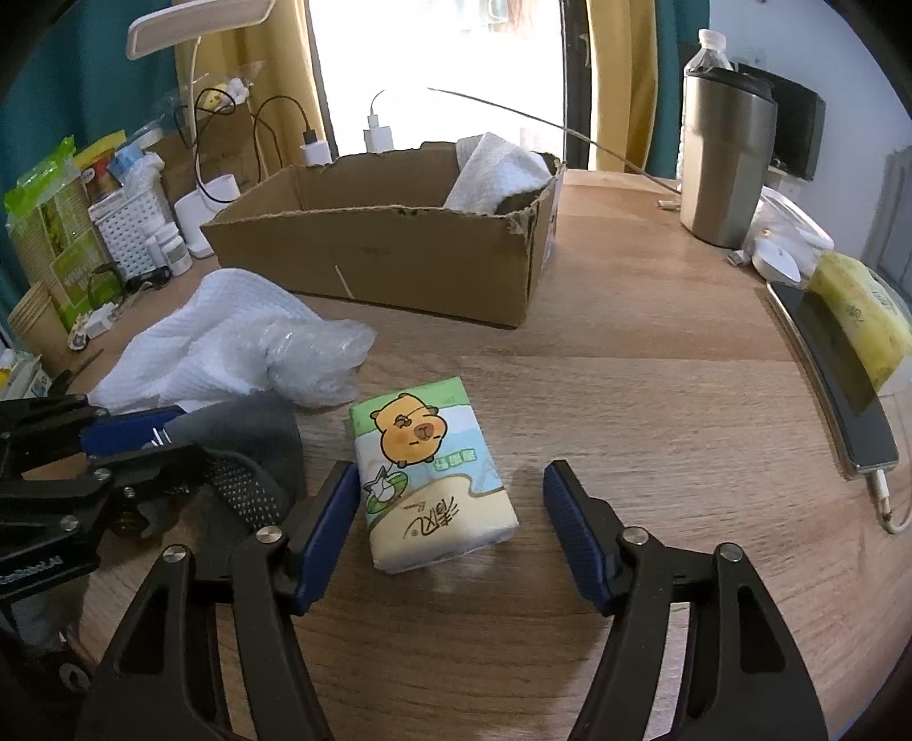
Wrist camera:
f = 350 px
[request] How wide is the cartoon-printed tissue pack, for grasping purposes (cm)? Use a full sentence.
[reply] From the image, the width of the cartoon-printed tissue pack is estimated at 4.5 cm.
